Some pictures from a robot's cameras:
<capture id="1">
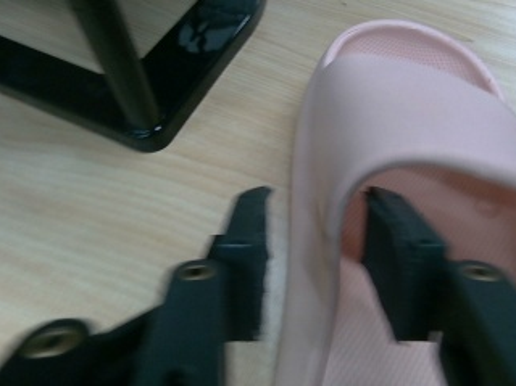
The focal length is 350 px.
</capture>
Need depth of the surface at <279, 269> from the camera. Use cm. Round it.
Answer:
15 centimeters
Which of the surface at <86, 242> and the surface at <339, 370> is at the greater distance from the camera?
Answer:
the surface at <86, 242>
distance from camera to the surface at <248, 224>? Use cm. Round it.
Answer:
8 centimeters
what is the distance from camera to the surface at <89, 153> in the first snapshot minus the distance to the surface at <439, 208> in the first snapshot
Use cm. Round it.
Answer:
3 centimeters
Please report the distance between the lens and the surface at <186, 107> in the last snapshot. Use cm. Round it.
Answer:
19 centimeters
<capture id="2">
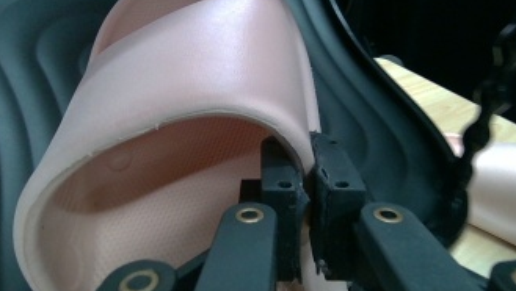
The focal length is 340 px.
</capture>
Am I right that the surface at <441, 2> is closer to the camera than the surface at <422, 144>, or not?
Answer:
no
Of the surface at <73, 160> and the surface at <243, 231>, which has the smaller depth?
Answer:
the surface at <243, 231>
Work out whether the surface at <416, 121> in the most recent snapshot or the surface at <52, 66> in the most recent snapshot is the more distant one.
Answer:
the surface at <416, 121> in the most recent snapshot
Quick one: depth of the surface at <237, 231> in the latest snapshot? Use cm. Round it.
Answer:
7 centimeters
